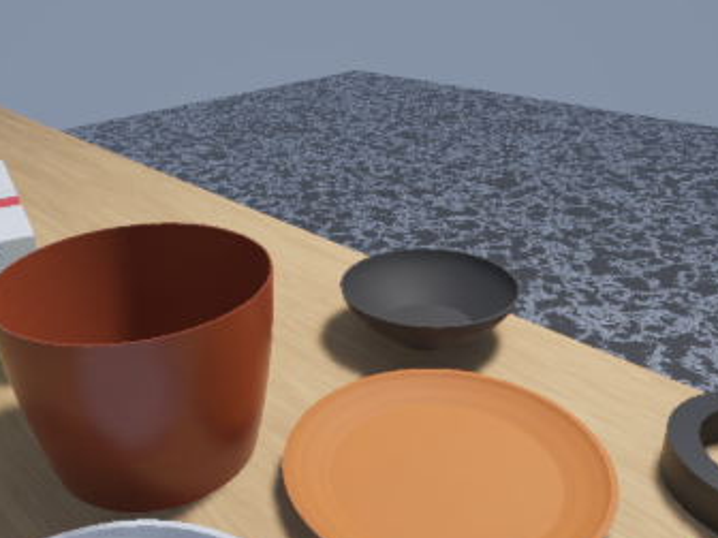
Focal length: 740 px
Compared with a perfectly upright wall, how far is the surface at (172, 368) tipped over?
3°
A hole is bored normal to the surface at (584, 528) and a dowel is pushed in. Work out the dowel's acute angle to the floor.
63°
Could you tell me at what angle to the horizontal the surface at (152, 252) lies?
87°
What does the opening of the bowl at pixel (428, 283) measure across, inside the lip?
12.2 cm
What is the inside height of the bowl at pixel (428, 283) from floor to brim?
3.3 cm
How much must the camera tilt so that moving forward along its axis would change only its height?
65°
